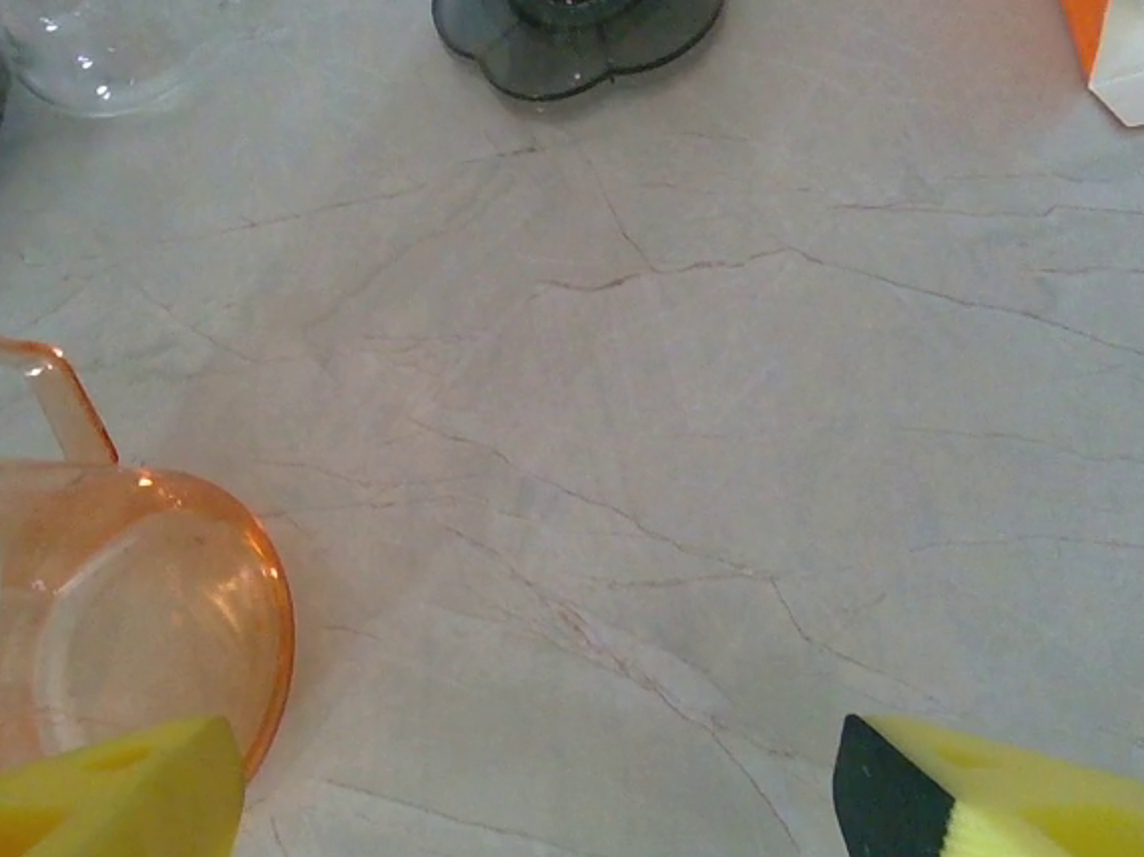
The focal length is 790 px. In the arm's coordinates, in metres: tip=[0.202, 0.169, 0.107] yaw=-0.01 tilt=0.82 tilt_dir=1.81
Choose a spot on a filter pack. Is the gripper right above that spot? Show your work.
Filter pack: at (1128, 57)
Going straight down, the gripper lands at: (649, 741)
Offset right in the image ≈ 0.125 m
Offset up in the image ≈ 0.151 m
Image right, in the arm's axes = (cos(yaw), sin(yaw)) = (cos(-0.01), sin(-0.01)) = (1.000, -0.010)
Image up, in the arm's axes = (-sin(yaw), cos(yaw)) = (0.010, 1.000)
Move = offset right * image right + offset up * image up = 0.125 * (1.000, -0.010) + 0.151 * (0.010, 1.000) = (0.127, 0.150) m
Goal = tip + move = (0.202, 0.169) + (0.127, 0.150) = (0.329, 0.319) m
Length of the move = sqrt(0.127^2 + 0.150^2) = 0.197 m
Lined up (within 0.02 m)? 0.197 >= 0.02, so no
